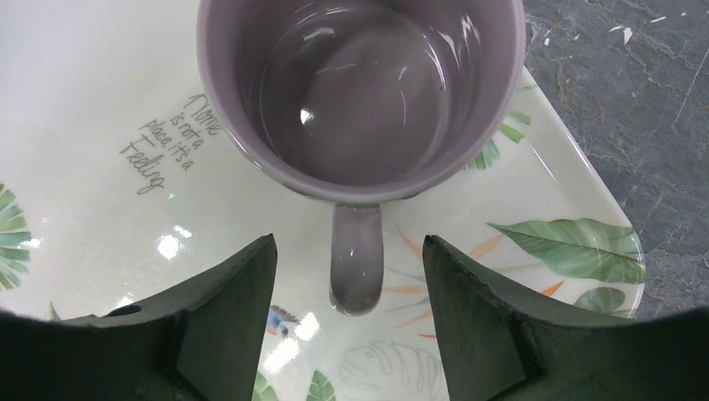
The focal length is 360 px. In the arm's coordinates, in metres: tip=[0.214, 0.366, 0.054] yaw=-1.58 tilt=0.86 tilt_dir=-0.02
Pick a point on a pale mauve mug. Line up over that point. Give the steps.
Pale mauve mug: at (360, 87)
Where the gripper would land: (348, 242)
Offset right in the image ≈ 0.006 m
Offset up in the image ≈ 0.069 m
Image right, in the arm's axes = (cos(yaw), sin(yaw)) = (cos(-1.58), sin(-1.58)) = (-0.009, -1.000)
Image up, in the arm's axes = (-sin(yaw), cos(yaw)) = (1.000, -0.009)
Move = offset right × image right + offset up × image up = 0.006 × (-0.009, -1.000) + 0.069 × (1.000, -0.009) = (0.069, -0.007) m
New position = tip + move = (0.214, 0.366) + (0.069, -0.007) = (0.283, 0.359) m
Distance to move = √(0.069² + (-0.007)²) = 0.069 m
Lined up already (within 0.02 m)? 0.069 ≥ 0.02, so no
